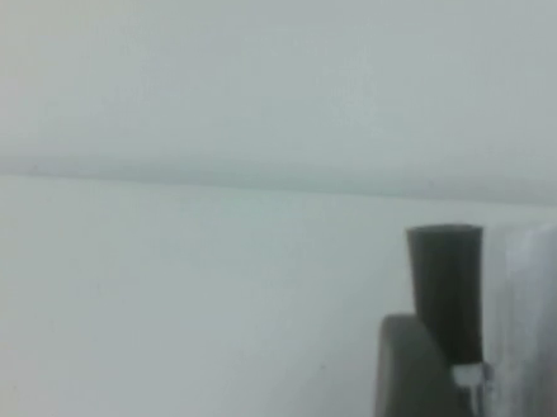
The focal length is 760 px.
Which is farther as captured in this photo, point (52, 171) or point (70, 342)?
point (52, 171)

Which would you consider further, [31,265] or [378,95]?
[31,265]

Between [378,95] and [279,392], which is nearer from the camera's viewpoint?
[279,392]

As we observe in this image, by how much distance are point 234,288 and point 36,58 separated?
0.737 feet

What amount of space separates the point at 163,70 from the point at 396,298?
0.695ft

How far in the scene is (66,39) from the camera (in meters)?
0.506

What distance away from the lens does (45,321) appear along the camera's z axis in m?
0.452

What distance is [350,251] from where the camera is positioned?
44.6cm

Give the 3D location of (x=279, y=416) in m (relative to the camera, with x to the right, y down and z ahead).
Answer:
(0.001, 0.093, 0.341)

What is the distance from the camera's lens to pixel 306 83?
0.454 metres

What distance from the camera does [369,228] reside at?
0.465 meters

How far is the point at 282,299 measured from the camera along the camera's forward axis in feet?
1.372

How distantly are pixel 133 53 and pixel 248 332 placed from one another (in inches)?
8.02

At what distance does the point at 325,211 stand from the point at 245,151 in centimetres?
6.7

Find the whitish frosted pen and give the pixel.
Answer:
(527, 332)

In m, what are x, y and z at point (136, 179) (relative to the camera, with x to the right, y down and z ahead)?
(-0.106, -0.022, 0.566)

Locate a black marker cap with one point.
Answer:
[444,280]

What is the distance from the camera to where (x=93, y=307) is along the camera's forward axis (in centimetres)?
45.4

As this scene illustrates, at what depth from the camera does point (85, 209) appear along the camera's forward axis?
1.891 feet
